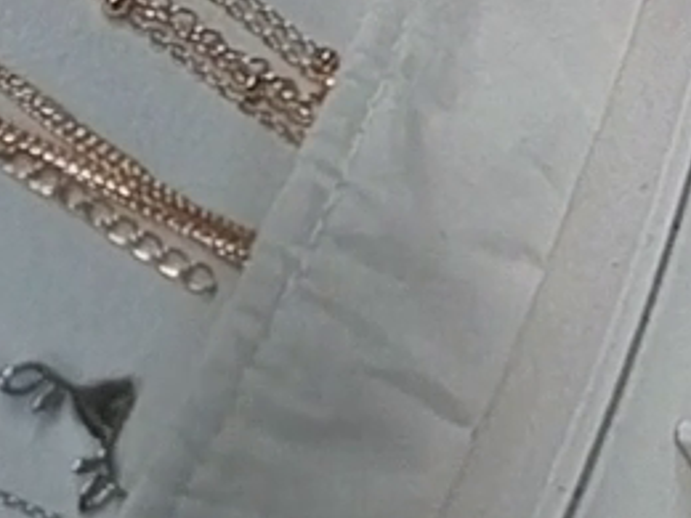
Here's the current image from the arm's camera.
[INFO] deeper object, point (386,232) vs the pendant at (91,405): Point (386,232)
[INFO] closer to camera (point (586,277) vs point (192,301)): Point (192,301)
[INFO] point (570,367) depth estimate: 13.9 cm
